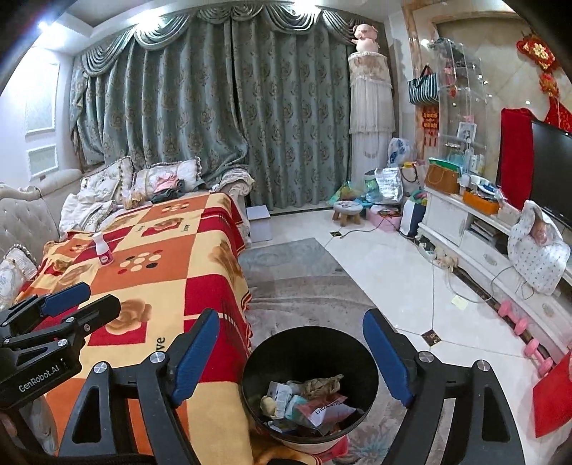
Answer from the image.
the surface at (412, 380) distance to camera - 0.07 m
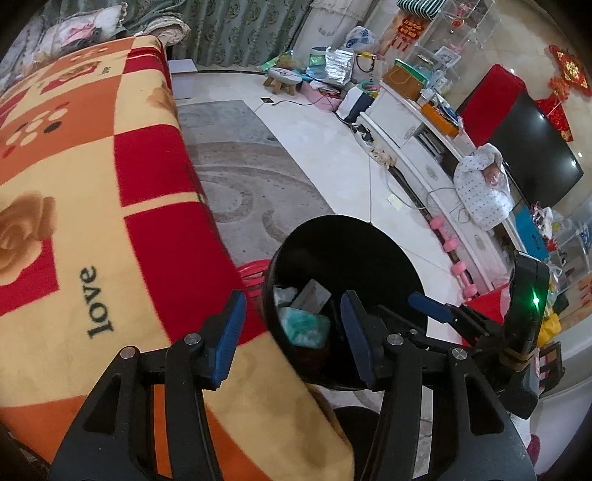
the surface at (271, 128) distance to camera - 1.15 m
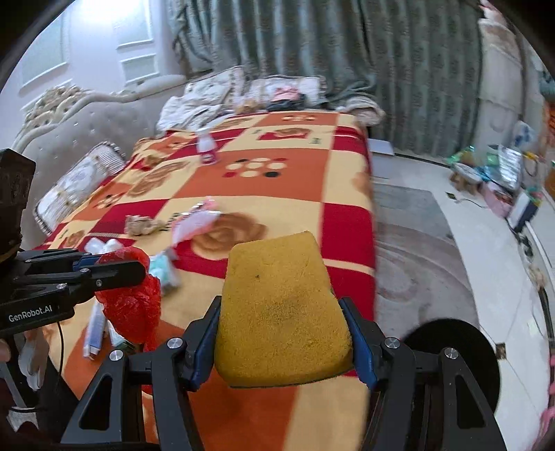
the surface at (195, 93) distance to camera - 1.49 m
